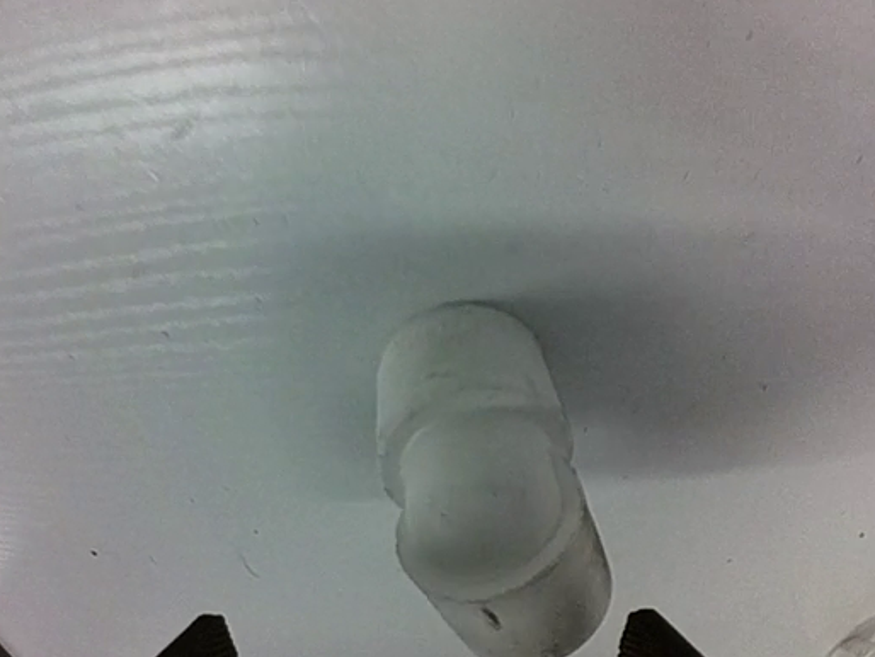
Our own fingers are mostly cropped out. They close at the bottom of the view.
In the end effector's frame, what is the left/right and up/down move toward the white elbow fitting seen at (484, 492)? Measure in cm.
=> Right by 1 cm; up by 3 cm.
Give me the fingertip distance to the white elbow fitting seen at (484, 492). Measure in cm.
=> Approx. 3 cm.
